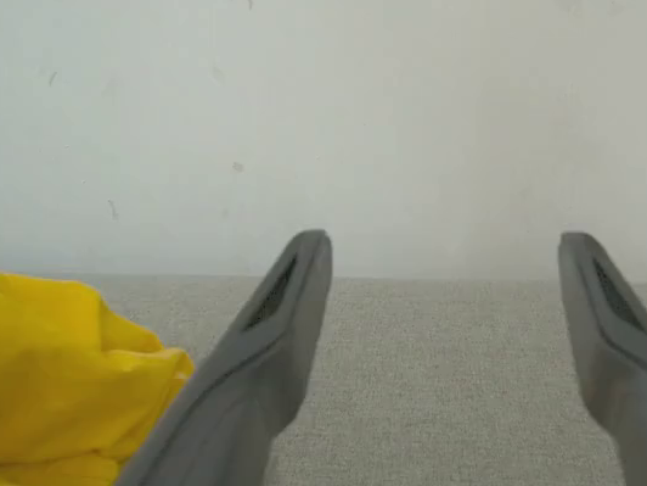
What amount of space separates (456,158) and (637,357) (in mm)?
476

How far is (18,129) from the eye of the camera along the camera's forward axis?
59.3 centimetres

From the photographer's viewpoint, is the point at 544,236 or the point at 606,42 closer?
the point at 606,42

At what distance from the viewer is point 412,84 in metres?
0.50

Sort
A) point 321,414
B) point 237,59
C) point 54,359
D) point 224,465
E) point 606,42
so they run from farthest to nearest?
point 237,59, point 606,42, point 321,414, point 54,359, point 224,465

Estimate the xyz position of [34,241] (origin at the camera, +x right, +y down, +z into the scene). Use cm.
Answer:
(-27.8, -0.4, 65.3)

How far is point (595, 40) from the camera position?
0.46 meters

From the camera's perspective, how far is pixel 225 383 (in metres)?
0.08

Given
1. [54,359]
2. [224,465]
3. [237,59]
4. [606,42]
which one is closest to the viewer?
[224,465]

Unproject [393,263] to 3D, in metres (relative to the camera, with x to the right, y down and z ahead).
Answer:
(0.069, 0.021, 0.600)

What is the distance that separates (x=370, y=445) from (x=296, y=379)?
0.24 m

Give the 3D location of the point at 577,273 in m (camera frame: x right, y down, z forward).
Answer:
(0.039, 0.005, 0.090)

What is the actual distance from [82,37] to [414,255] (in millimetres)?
350

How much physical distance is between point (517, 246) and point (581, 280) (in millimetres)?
502

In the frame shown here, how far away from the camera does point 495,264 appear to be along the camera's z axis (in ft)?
1.91

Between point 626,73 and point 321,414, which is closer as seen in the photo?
point 321,414

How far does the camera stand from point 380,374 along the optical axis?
362 mm

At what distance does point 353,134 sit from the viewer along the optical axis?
0.54m

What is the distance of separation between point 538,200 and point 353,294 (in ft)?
0.69

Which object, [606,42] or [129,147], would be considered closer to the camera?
[606,42]

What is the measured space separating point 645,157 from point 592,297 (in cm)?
49.1

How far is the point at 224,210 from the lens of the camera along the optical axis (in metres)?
0.60

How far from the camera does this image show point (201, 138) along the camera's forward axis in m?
0.57
